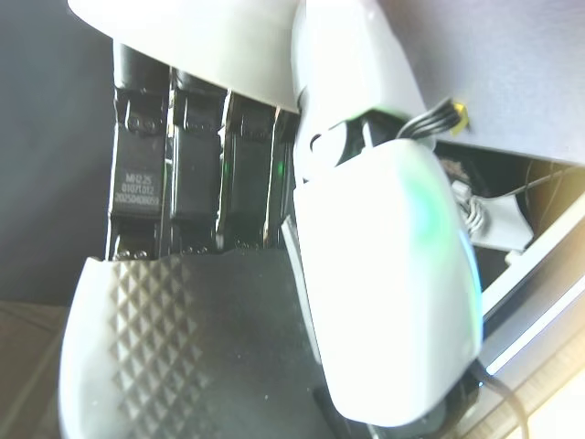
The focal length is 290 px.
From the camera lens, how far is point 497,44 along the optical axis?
244 mm

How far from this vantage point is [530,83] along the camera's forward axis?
252 millimetres

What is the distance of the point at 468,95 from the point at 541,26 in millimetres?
136

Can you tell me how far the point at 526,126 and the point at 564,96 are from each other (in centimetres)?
7.0

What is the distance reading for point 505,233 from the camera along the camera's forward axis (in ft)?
3.280

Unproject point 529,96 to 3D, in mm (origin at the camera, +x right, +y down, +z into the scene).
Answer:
(225, -133, 264)

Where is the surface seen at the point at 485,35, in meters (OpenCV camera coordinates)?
(0.171, -0.179, 0.246)

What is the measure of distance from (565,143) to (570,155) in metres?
0.018

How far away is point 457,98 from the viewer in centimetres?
35.5

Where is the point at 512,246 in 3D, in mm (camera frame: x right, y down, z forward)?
(751, 36, 974)

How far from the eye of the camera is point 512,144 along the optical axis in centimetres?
34.6

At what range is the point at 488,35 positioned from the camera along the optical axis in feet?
0.798

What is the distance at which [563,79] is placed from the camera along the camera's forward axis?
0.727 feet

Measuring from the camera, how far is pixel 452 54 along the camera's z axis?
29.8 cm

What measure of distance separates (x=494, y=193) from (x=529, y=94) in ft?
2.480

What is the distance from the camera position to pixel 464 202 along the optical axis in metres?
1.019
